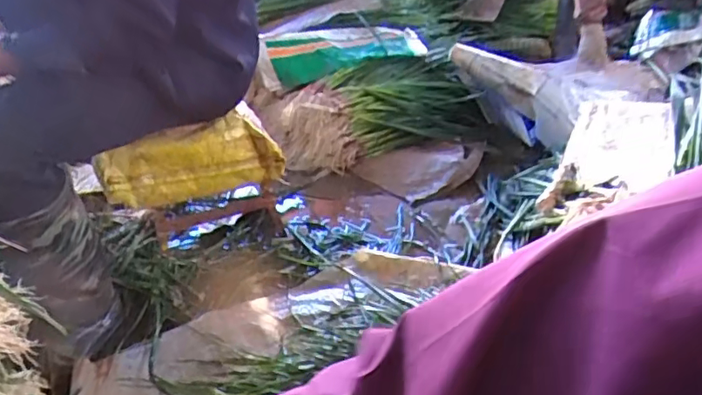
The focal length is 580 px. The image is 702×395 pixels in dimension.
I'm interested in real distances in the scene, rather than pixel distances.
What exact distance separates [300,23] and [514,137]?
740 millimetres

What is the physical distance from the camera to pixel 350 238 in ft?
4.369

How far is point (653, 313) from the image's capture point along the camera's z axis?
0.201m

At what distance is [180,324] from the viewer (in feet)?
3.661

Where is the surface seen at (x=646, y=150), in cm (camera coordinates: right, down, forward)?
(52.3, -8.4, 102.2)

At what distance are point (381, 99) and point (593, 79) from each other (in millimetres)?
695

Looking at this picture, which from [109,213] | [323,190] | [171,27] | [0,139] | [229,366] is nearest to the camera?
[0,139]

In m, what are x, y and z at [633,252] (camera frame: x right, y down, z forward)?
(0.105, 0.021, 0.215)

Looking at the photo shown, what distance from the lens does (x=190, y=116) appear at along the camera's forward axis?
1.086 m

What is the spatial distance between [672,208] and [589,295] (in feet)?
0.147

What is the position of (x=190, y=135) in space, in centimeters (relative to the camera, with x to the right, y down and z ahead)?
(-30.7, -11.9, 110.6)

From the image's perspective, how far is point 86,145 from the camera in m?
1.080

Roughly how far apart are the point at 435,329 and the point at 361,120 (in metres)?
1.300

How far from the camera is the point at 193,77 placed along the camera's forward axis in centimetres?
102.9

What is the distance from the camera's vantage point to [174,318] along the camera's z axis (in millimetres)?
1145

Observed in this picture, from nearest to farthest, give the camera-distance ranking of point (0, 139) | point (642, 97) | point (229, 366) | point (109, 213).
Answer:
point (0, 139) → point (229, 366) → point (109, 213) → point (642, 97)

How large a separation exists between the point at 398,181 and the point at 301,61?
519 millimetres

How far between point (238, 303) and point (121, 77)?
0.487 m

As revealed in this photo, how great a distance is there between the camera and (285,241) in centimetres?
132.2

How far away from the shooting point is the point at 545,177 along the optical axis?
1.247 m

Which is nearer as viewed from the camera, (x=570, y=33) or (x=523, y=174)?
(x=523, y=174)

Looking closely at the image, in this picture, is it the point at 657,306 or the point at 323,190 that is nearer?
the point at 657,306

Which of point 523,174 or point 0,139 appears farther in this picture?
point 523,174
